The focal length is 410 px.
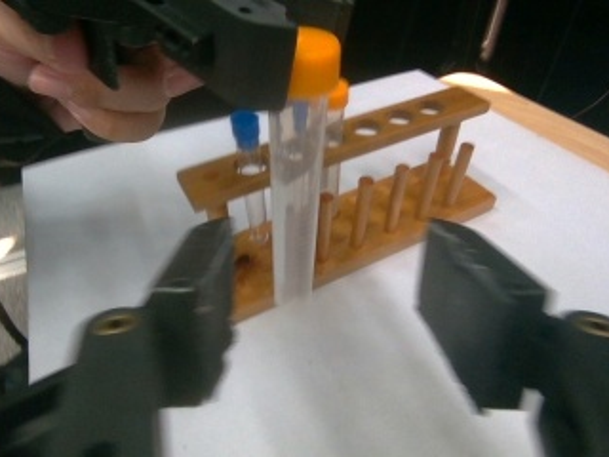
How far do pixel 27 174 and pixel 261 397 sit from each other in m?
0.340

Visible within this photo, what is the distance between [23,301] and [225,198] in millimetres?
1130

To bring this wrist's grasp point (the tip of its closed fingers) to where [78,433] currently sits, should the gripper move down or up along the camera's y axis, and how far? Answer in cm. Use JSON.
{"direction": "down", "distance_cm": 1.6}

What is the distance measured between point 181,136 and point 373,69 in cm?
115.2

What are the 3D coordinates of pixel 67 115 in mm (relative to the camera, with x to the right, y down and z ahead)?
(-120, -58, 203)

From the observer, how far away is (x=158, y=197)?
0.374 m

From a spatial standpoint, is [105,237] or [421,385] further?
[105,237]

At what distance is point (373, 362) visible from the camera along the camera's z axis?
25.3cm

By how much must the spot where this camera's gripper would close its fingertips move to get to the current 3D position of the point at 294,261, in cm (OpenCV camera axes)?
(-0.8, 0.4, 3.9)

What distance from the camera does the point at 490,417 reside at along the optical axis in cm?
22.9

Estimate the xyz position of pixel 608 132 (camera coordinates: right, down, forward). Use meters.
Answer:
(0.999, -0.317, 1.399)

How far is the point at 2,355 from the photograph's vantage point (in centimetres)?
97.0

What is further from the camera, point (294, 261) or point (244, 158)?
point (244, 158)

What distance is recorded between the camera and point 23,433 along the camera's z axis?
2.38 inches

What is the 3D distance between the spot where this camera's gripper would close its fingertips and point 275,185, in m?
0.031

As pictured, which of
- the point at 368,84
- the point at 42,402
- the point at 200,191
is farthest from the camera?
the point at 368,84

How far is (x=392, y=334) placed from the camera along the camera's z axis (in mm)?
268

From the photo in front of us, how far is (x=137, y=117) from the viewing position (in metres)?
0.180

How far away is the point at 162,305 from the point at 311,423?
0.182m

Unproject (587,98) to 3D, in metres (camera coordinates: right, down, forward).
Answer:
(0.884, -0.409, 1.327)

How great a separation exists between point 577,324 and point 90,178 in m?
0.420

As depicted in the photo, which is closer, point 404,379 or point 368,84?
point 404,379

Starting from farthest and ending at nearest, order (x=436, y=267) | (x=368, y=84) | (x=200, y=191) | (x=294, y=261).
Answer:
(x=368, y=84)
(x=200, y=191)
(x=294, y=261)
(x=436, y=267)

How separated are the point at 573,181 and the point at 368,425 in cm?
30.7

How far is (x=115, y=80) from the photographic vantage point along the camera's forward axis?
13.0 centimetres

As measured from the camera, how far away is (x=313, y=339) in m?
0.265

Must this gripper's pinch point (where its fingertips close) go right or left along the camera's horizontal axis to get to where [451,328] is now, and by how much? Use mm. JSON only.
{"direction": "right", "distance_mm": 28}
